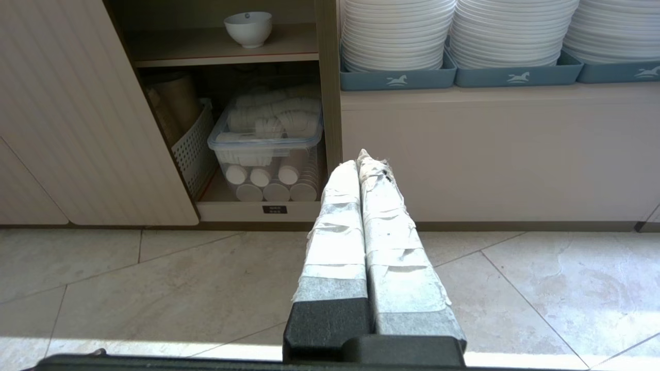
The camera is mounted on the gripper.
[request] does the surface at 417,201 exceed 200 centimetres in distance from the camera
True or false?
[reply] False
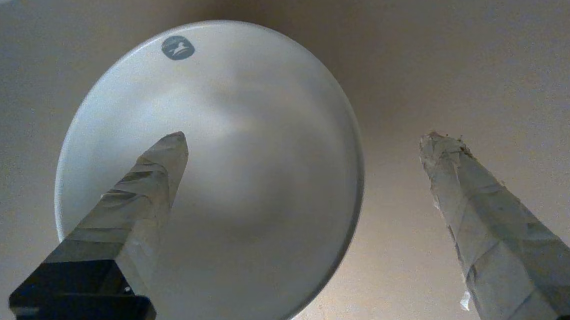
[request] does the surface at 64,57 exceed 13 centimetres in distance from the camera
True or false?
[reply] True
